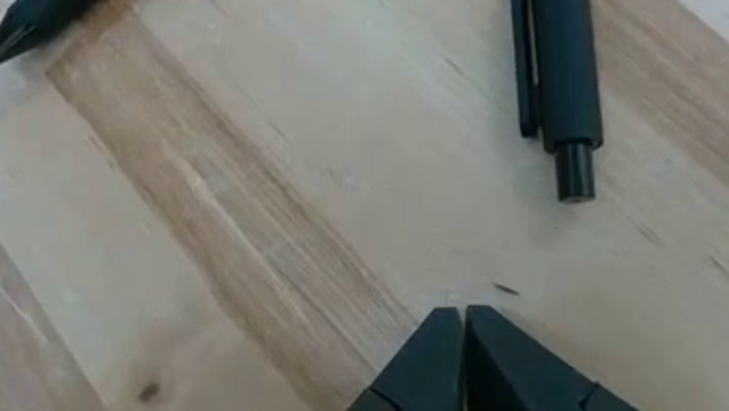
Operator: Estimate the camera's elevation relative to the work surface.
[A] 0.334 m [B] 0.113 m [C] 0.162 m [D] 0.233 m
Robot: [B]
